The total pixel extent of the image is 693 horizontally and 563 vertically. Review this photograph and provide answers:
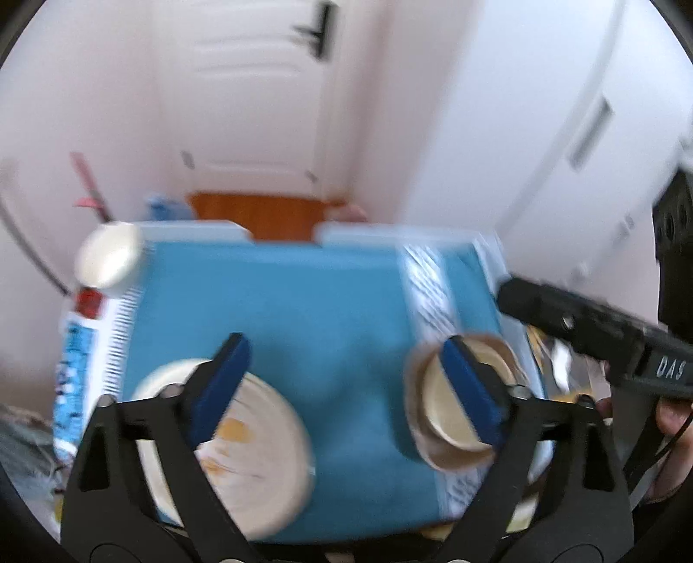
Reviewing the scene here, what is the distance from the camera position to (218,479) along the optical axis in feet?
0.639

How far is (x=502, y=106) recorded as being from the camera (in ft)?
1.140

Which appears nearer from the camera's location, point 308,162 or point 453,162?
point 453,162

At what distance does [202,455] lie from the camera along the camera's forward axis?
0.207 meters

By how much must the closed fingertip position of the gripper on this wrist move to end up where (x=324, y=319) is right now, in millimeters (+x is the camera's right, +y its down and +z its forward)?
(-30, 29, 217)

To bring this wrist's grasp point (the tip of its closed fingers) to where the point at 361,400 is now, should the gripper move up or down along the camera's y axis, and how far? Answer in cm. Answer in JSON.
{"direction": "down", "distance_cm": 12.0}

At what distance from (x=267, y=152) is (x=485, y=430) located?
140.0 centimetres

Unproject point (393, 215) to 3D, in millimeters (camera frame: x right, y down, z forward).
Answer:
(109, -131, 618)

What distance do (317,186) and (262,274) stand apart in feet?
3.799

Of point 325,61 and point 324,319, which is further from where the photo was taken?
point 325,61

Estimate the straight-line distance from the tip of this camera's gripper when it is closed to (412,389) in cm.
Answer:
14.8

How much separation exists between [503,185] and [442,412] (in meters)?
0.503

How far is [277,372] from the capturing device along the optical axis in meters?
0.297

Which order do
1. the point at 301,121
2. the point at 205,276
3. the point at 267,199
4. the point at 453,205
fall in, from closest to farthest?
1. the point at 205,276
2. the point at 453,205
3. the point at 301,121
4. the point at 267,199

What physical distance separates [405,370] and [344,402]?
8.9cm

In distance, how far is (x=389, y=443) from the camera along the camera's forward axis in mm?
265

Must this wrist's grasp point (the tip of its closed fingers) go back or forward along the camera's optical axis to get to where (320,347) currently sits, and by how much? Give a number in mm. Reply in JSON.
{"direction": "forward", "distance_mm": 194}

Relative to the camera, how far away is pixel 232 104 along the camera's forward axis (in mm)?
980

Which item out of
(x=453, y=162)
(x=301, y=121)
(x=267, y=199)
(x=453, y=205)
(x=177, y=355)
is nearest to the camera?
(x=177, y=355)

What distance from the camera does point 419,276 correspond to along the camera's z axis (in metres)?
0.404

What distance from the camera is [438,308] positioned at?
37.6 cm

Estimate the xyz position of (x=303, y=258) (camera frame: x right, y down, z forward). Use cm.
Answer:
(-6.6, -1.9, 39.7)

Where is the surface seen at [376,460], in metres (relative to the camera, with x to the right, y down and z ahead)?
(0.034, 0.218, 0.250)

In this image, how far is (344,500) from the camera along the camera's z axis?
8.48 inches

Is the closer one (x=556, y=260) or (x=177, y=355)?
(x=177, y=355)

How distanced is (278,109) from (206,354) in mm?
1134

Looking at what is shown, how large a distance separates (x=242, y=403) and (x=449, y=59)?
0.548 meters
